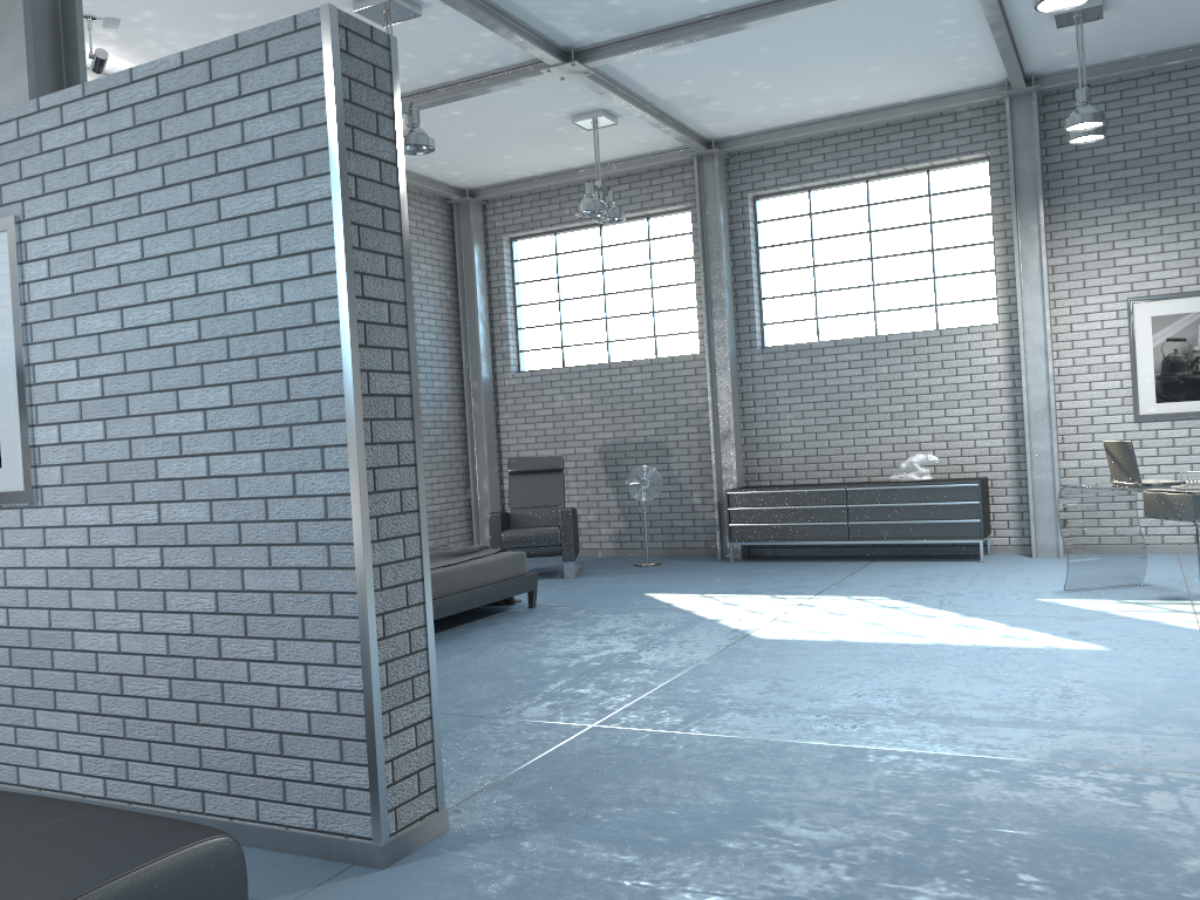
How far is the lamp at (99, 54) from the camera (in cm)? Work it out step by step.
Opposite edges: (106, 17), (94, 74)
Physical span ≈ 36.1 cm
Span in pixels = √((106 - 94)² + (74 - 17)²) = 58 px
Focal length ≈ 1040 px
Depth = focal length · physical span / span in pixels = 1040 · 36.1 / 58 = 647.3 cm
